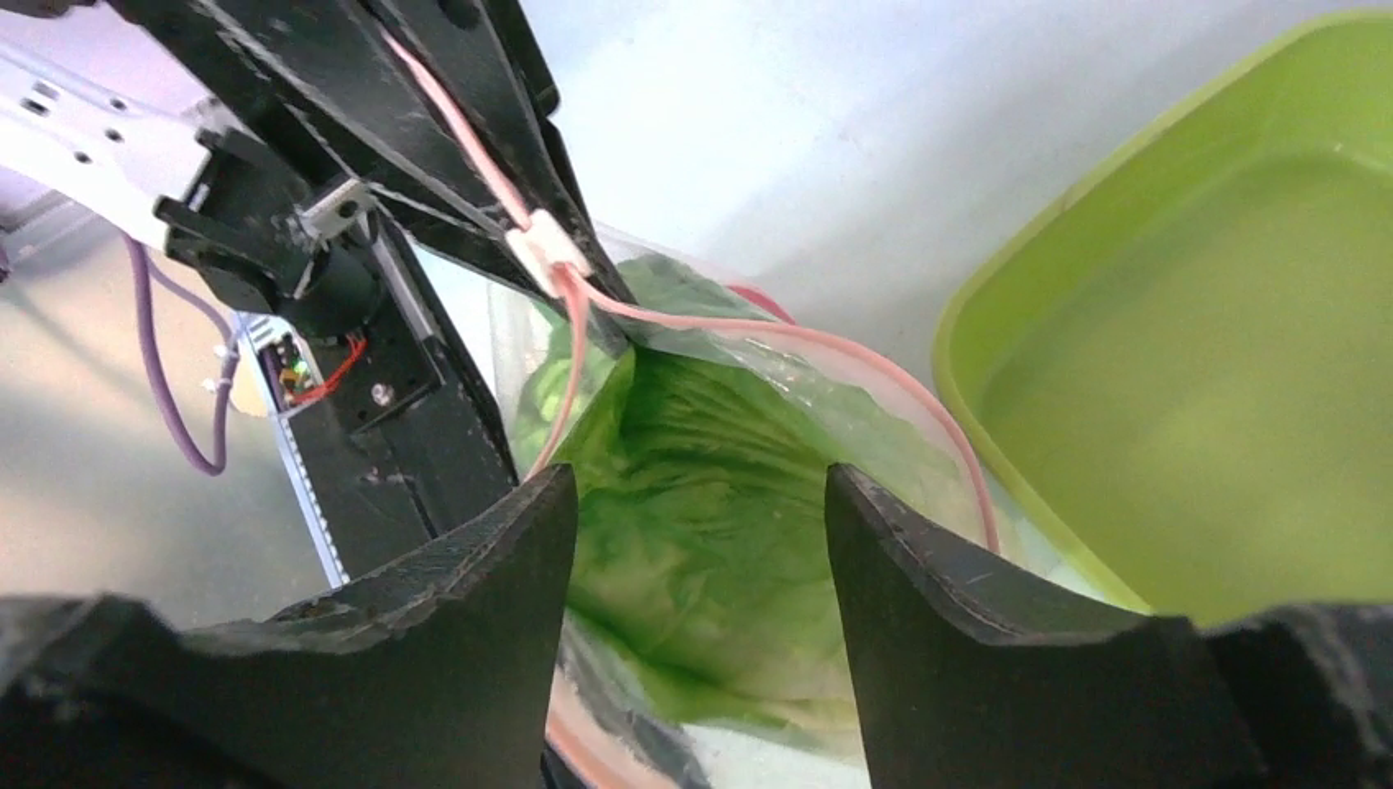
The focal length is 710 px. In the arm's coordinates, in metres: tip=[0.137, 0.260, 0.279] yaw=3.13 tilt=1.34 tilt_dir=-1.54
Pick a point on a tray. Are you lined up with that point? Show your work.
Tray: pixel (1163, 344)
Spot straight below the gripper: (795, 635)
Gap right in the image ≈ 0.221 m
Gap up in the image ≈ 0.155 m
Image right, in the arm's axes = (cos(yaw), sin(yaw)) = (cos(3.13), sin(3.13)) = (-1.000, 0.012)
Image up, in the arm's axes = (-sin(yaw), cos(yaw)) = (-0.012, -1.000)
Move = gap right · image right + gap up · image up = 0.221 · (-1.000, 0.012) + 0.155 · (-0.012, -1.000) = (-0.223, -0.152) m
Goal = tip + move = (0.137, 0.260) + (-0.223, -0.152) = (-0.086, 0.108) m
Distance to move = √((-0.223)² + (-0.152)²) = 0.270 m
Lined up (within 0.02 m)? 0.270 ≥ 0.02, so no
